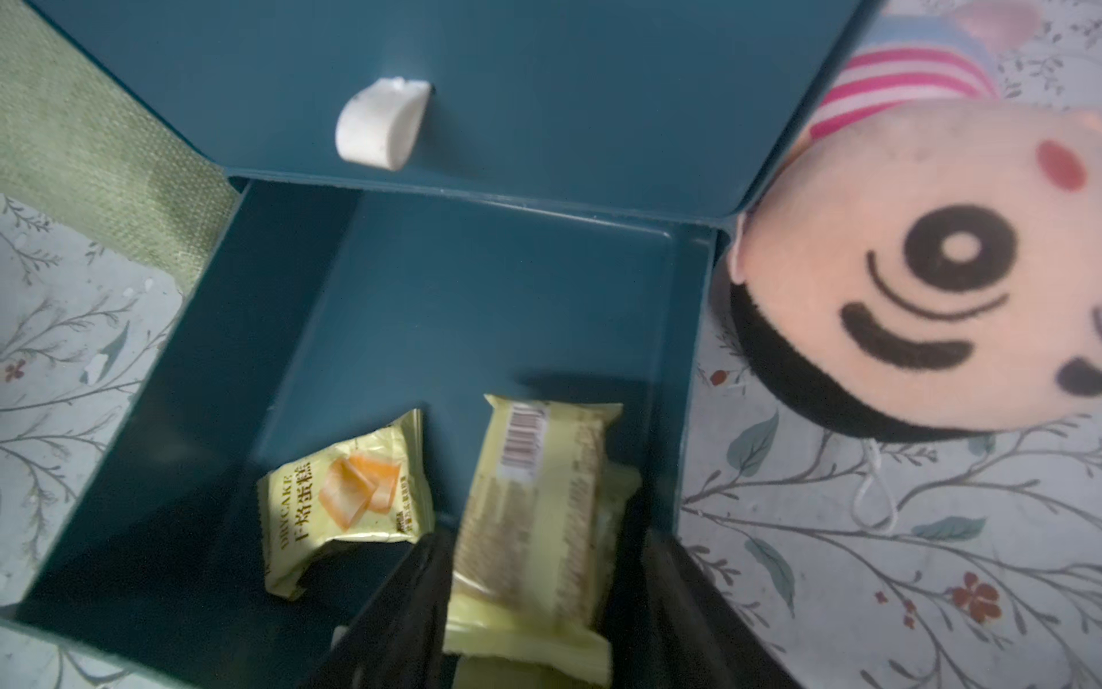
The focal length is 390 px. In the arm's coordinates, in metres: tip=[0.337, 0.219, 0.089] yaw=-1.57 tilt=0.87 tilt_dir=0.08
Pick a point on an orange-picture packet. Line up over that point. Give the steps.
Orange-picture packet: at (346, 495)
Where the gripper would land: (554, 550)
Gap right in the image ≈ -0.084 m
Gap up in the image ≈ 0.015 m
Image right, in the arm's axes = (cos(yaw), sin(yaw)) = (cos(-1.57), sin(-1.57)) = (0.001, -1.000)
Image up, in the arm's axes = (-sin(yaw), cos(yaw)) = (1.000, 0.001)
Move = gap right · image right + gap up · image up = -0.084 · (0.001, -1.000) + 0.015 · (1.000, 0.001) = (0.015, 0.084) m
New position = tip + move = (0.337, 0.219) + (0.015, 0.084) = (0.352, 0.303) m
Length of the move = √(0.015² + 0.084²) = 0.085 m
Already lined up (within 0.02 m)? 0.085 ≥ 0.02, so no
